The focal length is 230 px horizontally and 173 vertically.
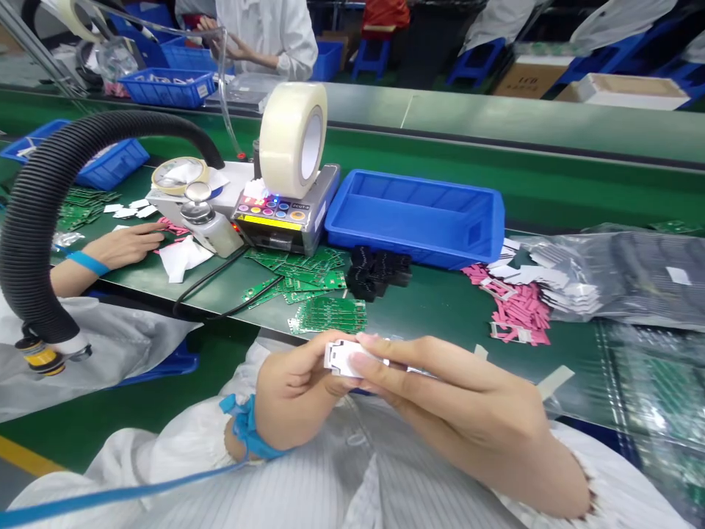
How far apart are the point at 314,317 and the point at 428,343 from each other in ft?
0.68

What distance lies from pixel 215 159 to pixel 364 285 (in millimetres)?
347

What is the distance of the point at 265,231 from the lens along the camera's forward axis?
299 mm

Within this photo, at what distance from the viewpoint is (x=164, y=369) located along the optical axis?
738mm

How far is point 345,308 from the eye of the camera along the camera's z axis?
34.5cm

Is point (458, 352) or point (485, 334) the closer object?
point (458, 352)

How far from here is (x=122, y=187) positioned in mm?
403

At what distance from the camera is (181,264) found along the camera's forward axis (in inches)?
12.75

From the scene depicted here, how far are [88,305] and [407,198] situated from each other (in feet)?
1.98

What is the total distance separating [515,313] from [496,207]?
21.2 centimetres

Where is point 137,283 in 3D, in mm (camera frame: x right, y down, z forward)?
(-360, 45, 310)

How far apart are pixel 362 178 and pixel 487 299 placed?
333mm

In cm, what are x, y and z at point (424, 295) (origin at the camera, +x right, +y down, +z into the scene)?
(10.6, 6.3, 39.9)

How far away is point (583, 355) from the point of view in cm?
40.7

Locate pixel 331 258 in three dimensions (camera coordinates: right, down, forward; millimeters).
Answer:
(-37, -14, 388)

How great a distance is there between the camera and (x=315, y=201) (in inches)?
11.33

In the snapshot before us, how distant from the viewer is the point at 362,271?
1.198ft

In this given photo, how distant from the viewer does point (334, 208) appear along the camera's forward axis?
1.221ft

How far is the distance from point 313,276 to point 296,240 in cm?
8.5
